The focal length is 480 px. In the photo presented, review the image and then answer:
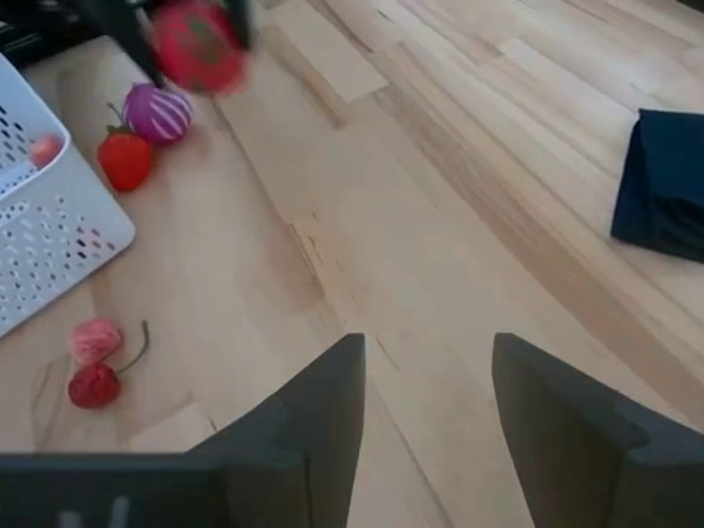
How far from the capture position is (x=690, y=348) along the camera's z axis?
0.750ft

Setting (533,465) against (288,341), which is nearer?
(533,465)

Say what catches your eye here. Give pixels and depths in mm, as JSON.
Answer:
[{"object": "red fruit", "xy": [126, 159], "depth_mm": 383}]

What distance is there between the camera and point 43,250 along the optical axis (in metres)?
0.304

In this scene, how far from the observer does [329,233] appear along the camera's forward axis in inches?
12.81

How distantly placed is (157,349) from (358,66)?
29.3 centimetres

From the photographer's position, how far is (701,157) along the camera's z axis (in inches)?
10.81

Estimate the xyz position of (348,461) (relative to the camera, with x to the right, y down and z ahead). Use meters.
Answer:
(0.000, 0.034, 0.082)

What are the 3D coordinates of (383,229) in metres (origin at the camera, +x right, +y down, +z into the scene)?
(0.022, -0.023, 0.317)

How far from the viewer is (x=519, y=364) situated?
8.5cm

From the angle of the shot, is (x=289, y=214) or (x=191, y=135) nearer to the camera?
(x=289, y=214)

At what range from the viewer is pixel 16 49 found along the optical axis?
54.3cm

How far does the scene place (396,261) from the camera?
299 mm

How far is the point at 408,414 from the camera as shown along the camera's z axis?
0.799ft

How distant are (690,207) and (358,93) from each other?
268 mm

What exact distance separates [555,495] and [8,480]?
7.2cm

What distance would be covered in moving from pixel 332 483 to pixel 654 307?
241 millimetres

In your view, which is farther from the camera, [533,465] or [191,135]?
[191,135]
